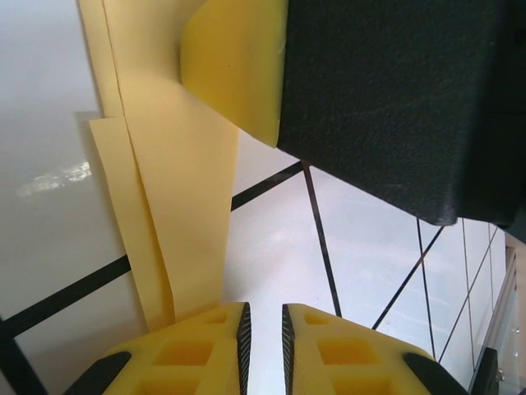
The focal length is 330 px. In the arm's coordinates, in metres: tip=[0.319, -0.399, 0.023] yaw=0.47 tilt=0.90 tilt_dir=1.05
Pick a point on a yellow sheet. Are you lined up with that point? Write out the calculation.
Yellow sheet: pixel (183, 143)
Spot straight below the gripper: (237, 307)
Error right in the picture ≈ -0.020 m
Error up in the picture ≈ 0.049 m
Picture right, in the arm's axes = (cos(yaw), sin(yaw)) = (cos(0.47), sin(0.47)) = (0.892, 0.453)
Picture up, in the arm's axes = (-sin(yaw), cos(yaw)) = (-0.453, 0.892)
Move = error right × picture right + error up × picture up = -0.020 × (0.892, 0.453) + 0.049 × (-0.453, 0.892) = (-0.040, 0.035) m
Goal = tip + move = (0.319, -0.399) + (-0.040, 0.035) = (0.279, -0.364) m
Distance to move = √((-0.040)² + 0.035²) = 0.053 m
Lined up (within 0.02 m)? 0.053 ≥ 0.02, so no
